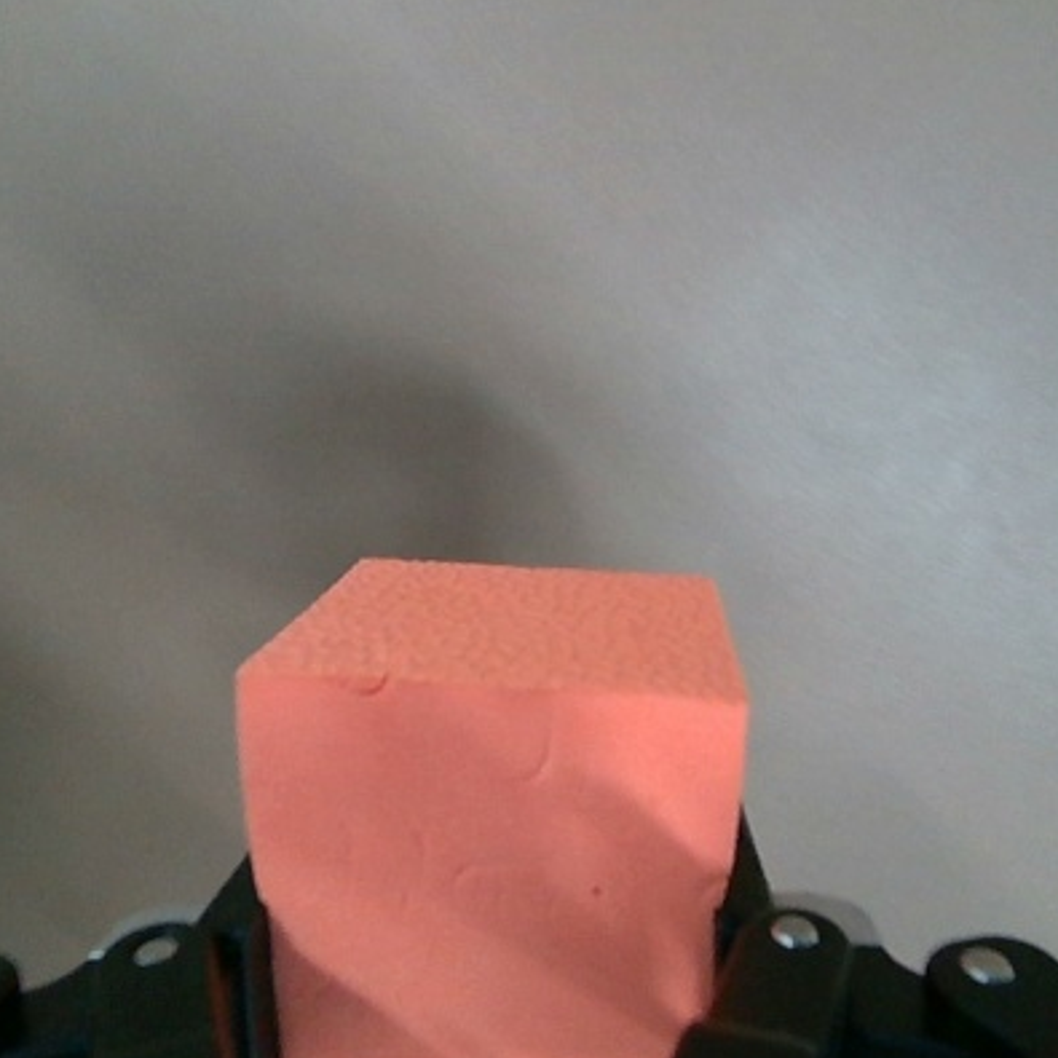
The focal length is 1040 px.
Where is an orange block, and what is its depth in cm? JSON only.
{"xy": [494, 756], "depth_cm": 11.3}
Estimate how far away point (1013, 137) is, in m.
0.27
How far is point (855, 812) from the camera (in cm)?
29.3
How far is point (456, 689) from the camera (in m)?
0.11
